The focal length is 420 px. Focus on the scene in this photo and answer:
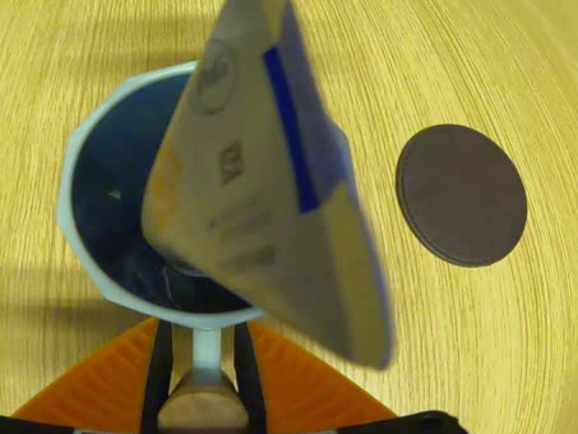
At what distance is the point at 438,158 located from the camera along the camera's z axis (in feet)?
0.816

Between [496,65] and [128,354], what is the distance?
13.67 inches

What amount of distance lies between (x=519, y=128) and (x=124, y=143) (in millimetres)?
290

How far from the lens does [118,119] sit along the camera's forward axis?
0.107 meters

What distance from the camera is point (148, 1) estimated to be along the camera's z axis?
0.824ft

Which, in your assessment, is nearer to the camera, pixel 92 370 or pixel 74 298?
pixel 92 370

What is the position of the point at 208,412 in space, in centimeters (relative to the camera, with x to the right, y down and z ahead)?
(-1.6, 5.6, 9.0)

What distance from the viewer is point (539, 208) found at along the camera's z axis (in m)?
0.258

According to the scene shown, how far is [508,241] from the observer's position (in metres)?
0.242

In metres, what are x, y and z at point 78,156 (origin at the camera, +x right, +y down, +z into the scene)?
(-0.056, -0.017, 0.097)

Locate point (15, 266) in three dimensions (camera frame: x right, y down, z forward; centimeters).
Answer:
(-14.4, 3.6, 18.4)

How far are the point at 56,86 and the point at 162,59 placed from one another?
74mm

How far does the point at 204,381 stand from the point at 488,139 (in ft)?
0.835

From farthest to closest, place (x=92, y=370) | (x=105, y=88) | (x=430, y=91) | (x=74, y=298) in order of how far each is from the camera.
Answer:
1. (x=430, y=91)
2. (x=105, y=88)
3. (x=74, y=298)
4. (x=92, y=370)

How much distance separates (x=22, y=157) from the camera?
202mm

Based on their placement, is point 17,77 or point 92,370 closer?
point 92,370

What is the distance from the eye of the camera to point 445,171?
0.810ft

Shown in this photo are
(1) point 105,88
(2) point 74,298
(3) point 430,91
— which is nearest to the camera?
(2) point 74,298

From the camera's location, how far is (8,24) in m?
0.225

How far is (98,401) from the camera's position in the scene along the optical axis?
88 mm

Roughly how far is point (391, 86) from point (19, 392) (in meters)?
0.312

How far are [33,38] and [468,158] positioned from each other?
32.4 centimetres

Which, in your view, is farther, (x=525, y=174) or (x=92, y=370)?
(x=525, y=174)
